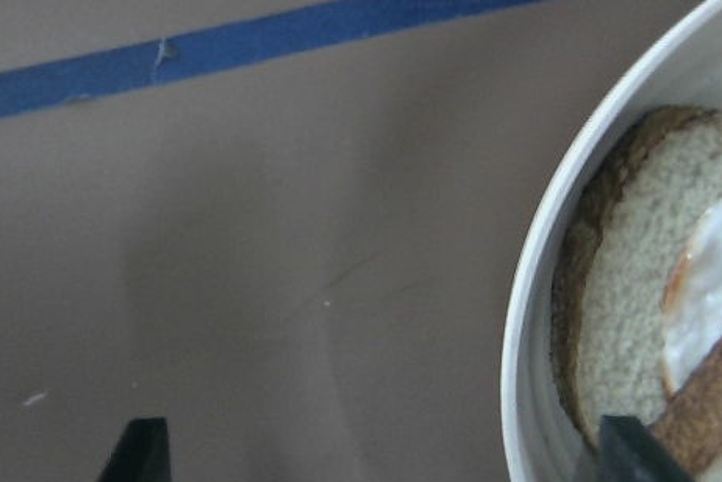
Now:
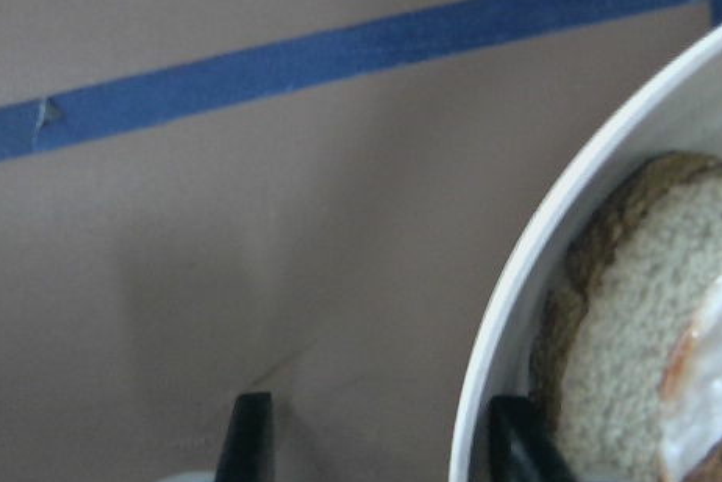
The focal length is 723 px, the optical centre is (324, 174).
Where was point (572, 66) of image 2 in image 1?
[601, 22]
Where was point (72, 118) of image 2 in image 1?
[185, 56]
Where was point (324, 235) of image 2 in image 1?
[389, 161]
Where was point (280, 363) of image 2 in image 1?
[349, 271]
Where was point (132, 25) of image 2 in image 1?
out of view
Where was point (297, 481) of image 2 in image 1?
[359, 373]
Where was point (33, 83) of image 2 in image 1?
[154, 26]
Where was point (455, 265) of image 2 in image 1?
[498, 190]
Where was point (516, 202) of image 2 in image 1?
[550, 137]
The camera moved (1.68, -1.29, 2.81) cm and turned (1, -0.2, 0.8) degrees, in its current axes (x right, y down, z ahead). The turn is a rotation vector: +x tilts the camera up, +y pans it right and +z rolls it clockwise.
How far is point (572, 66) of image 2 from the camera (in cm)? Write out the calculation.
In image 1: (601, 22)
Lens distortion: small
Corrected for the turn = (601, 22) rotated by (-1, 0.2, -0.8) degrees = (601, 31)
Parallax in y = 31 − 66 = -35 px
Pixels from centre = 31 − 174 = -143 px
Depth = (focal length × move down − pixels from centre × move ahead) ÷ parallax = (723 × (-1.29) − (-143) × 2.81) ÷ (-35) = (-932.67 − (-401.83)) ÷ (-35) = -530.84 ÷ (-35) = 15.2 cm
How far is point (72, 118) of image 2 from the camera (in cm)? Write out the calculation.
In image 1: (185, 56)
Lens distortion: small
Corrected for the turn = (185, 56) rotated by (-1, 0.2, -0.8) degrees = (186, 71)
Parallax in x = 186 − 72 = 114 px
Pixels from centre = 186 − 324 = -138 px
Depth = (focal length × move right − pixels from centre × move ahead) ÷ parallax = (723 × 1.68 − (-138) × 2.81) ÷ 114 = (1214.64 − (-387.78)) ÷ 114 = 1602.42 ÷ 114 = 14.1 cm
